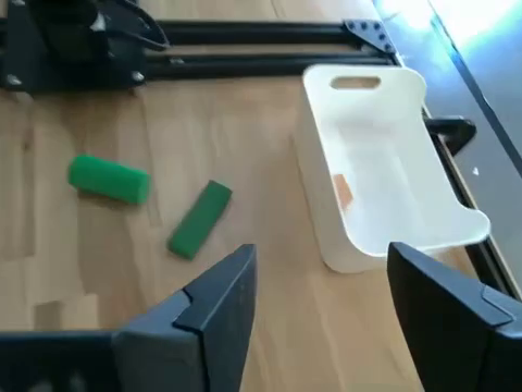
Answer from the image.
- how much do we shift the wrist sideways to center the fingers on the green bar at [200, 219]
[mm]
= left 95
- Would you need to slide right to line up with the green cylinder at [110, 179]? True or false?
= false
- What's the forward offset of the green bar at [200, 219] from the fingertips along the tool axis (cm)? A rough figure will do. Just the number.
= 20
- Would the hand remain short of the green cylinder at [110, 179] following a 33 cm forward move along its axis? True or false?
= false
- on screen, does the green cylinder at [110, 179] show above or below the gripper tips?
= above
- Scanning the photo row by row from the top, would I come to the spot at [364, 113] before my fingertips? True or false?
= true
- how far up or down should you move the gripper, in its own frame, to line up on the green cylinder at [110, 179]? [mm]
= down 38
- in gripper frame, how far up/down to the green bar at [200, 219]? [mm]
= down 77
